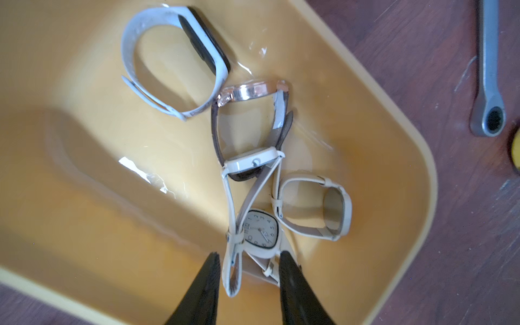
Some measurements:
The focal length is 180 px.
How far are the fingers' ends from the brown leather-strapped watch? Report lengths in inches.

Measured from the fingertips, the brown leather-strapped watch is 3.8 in away.

